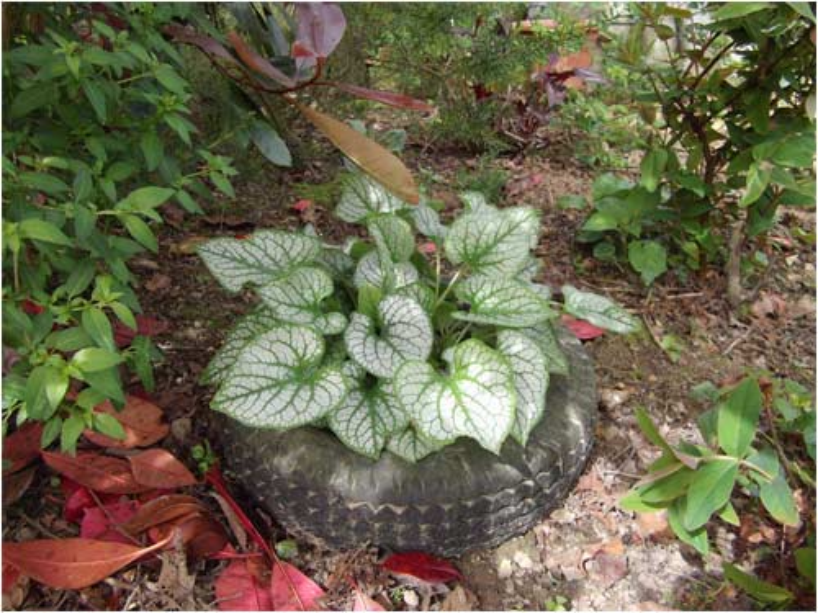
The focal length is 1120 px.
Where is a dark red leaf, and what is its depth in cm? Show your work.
Location: (385, 97)
Endpoints: (328, 84), (434, 108)
Apparent span = √((434 − 328)² + (108 − 84)²) = 109 px
Real span ≈ 14.0 cm
Distance from the camera = focal length × real span ÷ apparent span = 1120 × 14.0 ÷ 109 = 143.9 cm
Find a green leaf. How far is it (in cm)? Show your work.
Location: (282, 381)
Endpoints: (213, 401), (336, 366)
Apparent span = √((336 − 213)² + (401 − 366)²) = 128 px
Real span ≈ 15.6 cm
Distance from the camera = focal length × real span ÷ apparent span = 1120 × 15.6 ÷ 128 = 136.5 cm
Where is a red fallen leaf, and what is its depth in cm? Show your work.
Location: (95, 471)
Endpoints: (41, 453), (148, 487)
Apparent span = √((148 − 41)² + (487 − 453)²) = 112 px
Real span ≈ 14.8 cm
Distance from the camera = focal length × real span ÷ apparent span = 1120 × 14.8 ÷ 112 = 148.0 cm
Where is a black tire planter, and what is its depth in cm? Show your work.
Location: (427, 486)
Endpoints: (247, 492), (588, 453)
Apparent span = √((588 − 247)² + (492 − 453)²) = 343 px
Real span ≈ 43.3 cm
Distance from the camera = focal length × real span ÷ apparent span = 1120 × 43.3 ÷ 343 = 141.4 cm
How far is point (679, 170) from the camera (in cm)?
189.2
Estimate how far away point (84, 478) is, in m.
1.480
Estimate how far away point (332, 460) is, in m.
1.400
